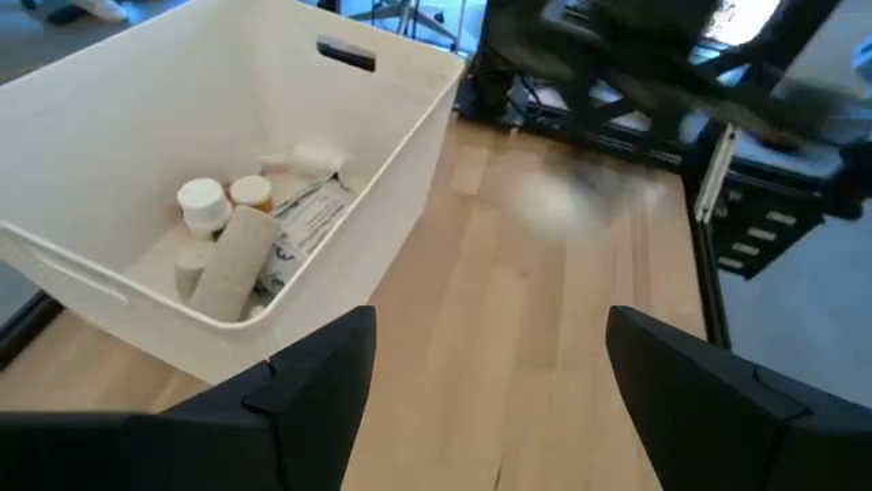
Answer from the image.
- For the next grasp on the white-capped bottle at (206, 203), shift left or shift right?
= left
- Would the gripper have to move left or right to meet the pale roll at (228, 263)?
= left
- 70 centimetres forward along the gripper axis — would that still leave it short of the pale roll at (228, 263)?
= no
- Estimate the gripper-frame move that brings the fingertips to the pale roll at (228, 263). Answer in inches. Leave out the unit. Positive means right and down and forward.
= (-8.7, 4.2, 12.1)
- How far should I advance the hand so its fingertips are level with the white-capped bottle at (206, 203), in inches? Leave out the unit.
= 13.4
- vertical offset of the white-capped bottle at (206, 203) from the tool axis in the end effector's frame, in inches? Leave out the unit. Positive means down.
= 2.1
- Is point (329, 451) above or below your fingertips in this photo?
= below
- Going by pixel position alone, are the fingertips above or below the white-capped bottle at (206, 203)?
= below
